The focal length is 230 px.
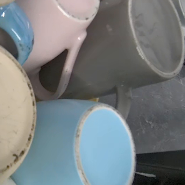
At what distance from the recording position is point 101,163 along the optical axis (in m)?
0.161

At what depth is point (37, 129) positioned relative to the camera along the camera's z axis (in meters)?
0.154

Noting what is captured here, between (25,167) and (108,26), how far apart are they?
11.6cm

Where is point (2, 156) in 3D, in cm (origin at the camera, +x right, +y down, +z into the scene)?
(-4.4, 3.1, 11.3)

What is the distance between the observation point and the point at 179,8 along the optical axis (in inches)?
16.69

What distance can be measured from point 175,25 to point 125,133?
0.108 meters

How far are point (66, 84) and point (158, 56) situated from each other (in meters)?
0.070

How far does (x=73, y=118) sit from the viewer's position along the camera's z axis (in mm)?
153

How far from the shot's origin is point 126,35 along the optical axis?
0.192m

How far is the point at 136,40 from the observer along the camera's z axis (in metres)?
0.193

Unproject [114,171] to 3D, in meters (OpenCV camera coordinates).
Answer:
(0.012, 0.048, 0.167)

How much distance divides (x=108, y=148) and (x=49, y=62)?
8.8cm

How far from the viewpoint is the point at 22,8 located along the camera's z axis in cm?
15.5

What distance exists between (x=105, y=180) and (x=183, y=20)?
0.329 metres

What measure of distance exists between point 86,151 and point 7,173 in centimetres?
5.3

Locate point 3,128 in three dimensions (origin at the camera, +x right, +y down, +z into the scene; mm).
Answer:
(-45, 18, 117)

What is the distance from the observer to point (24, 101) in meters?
0.130

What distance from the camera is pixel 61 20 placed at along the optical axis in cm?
16.2
